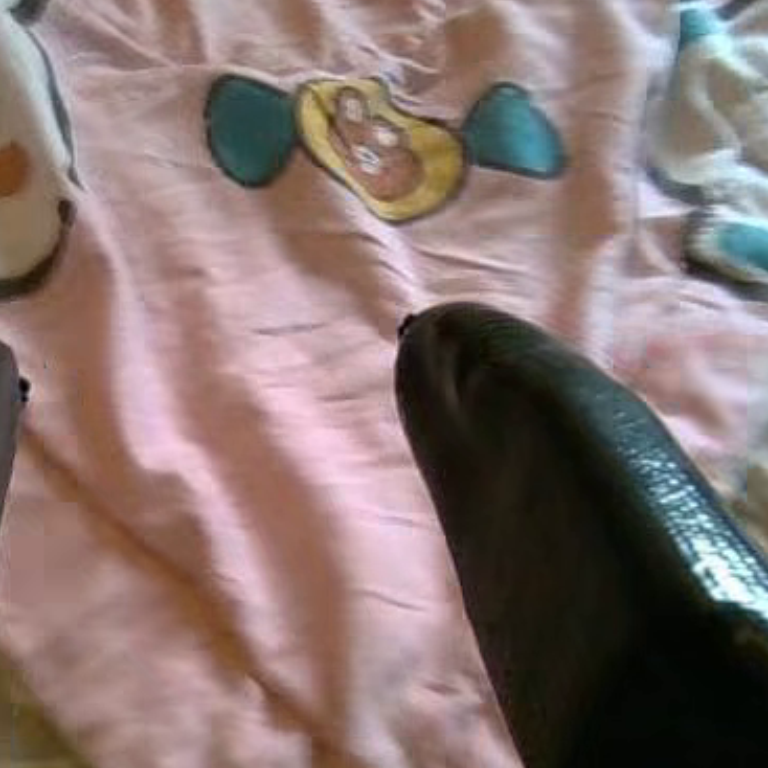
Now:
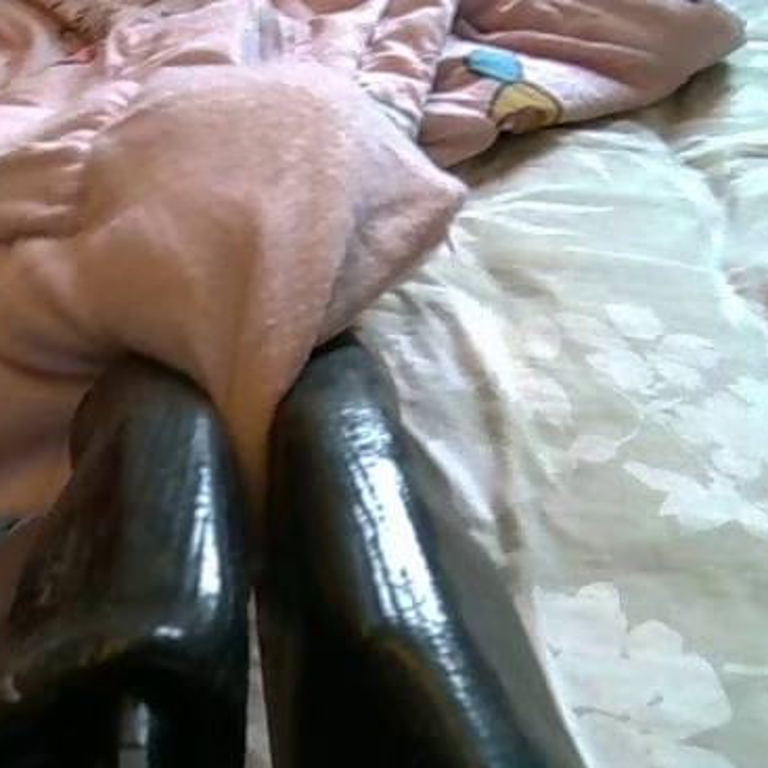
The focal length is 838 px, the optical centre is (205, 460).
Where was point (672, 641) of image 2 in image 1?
out of view
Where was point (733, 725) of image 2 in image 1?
out of view
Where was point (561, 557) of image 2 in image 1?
out of view
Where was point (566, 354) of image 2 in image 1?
out of view
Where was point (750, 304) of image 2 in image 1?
out of view
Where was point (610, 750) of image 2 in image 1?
out of view
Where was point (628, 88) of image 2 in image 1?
out of view
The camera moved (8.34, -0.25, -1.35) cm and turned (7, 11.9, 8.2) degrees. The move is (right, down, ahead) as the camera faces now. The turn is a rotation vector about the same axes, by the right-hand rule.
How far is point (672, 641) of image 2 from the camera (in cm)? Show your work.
Same point in image 1: out of view, so can't triangulate
Depth ≈ 27.9 cm
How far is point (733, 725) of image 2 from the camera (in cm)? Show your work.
Same point in image 1: out of view, so can't triangulate
Depth ≈ 25.6 cm
